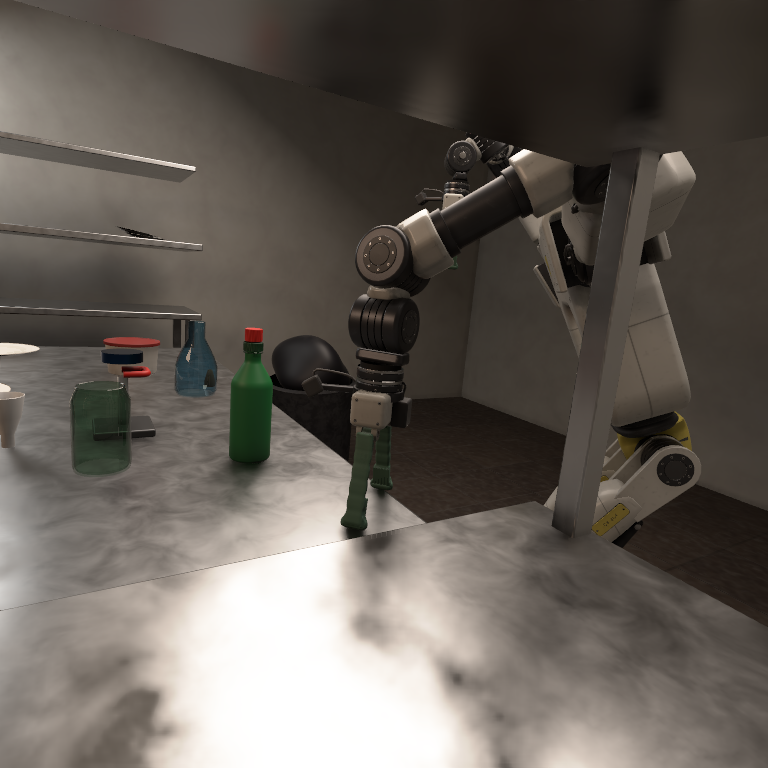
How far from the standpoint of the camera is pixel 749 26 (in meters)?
0.243

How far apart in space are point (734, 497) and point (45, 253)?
16.495 ft

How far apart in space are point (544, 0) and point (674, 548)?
295.1 centimetres

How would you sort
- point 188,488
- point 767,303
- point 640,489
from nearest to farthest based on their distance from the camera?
1. point 188,488
2. point 640,489
3. point 767,303

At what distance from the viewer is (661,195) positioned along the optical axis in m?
0.657

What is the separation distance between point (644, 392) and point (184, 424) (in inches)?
37.62

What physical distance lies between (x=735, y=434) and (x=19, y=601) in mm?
3951

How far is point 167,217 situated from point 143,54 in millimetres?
1107

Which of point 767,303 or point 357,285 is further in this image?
point 357,285

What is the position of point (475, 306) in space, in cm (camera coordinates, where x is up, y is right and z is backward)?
(85.2, 100.6, -555.7)

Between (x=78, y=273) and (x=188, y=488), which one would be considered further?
(x=78, y=273)

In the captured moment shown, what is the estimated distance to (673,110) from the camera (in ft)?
1.165

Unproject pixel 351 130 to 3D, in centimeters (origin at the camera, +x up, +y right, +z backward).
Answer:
(225.2, -28.9, -449.1)

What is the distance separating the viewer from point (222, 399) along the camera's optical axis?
1.235 m

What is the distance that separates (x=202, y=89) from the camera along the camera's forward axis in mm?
3840

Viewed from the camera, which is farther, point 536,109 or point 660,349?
point 660,349

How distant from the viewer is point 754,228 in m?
3.240

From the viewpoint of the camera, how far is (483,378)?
5.477m

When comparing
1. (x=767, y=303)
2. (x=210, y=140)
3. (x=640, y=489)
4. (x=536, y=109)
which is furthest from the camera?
(x=210, y=140)

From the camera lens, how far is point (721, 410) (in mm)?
3438

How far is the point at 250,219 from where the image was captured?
4219 millimetres

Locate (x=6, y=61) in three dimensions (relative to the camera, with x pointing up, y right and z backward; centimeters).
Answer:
(207.4, -242.7, -325.1)

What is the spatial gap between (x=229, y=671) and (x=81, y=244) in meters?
4.132
